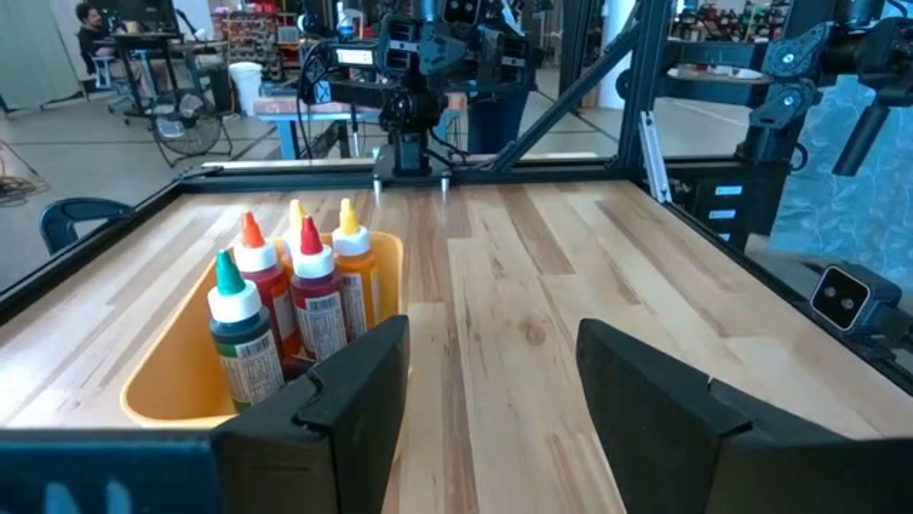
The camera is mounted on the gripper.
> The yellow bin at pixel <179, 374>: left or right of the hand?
Left
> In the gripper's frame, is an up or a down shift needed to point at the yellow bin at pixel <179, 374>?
Down
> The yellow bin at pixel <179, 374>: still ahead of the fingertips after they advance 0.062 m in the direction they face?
Yes
